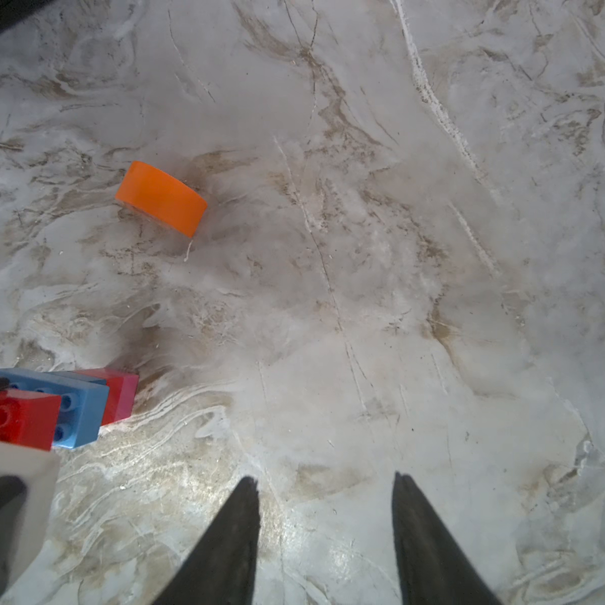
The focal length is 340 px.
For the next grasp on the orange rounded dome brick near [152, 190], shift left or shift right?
left
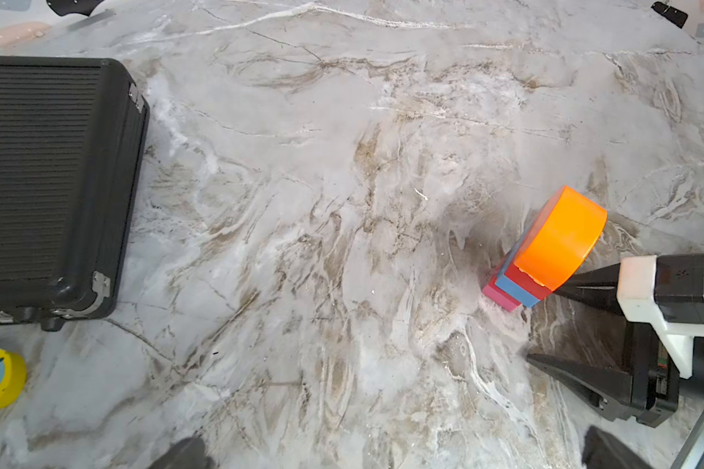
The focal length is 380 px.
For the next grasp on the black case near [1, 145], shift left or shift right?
left
